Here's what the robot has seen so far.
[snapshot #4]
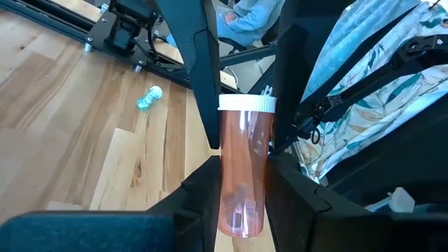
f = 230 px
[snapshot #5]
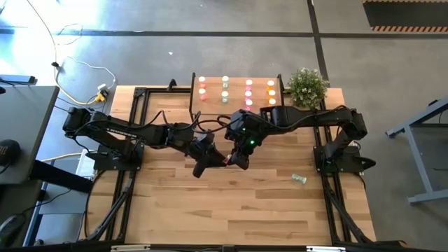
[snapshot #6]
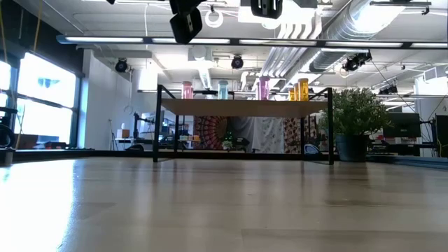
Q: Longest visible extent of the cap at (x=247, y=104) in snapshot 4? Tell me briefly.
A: The estimated length of the cap at (x=247, y=104) in snapshot 4 is 2.4 cm.
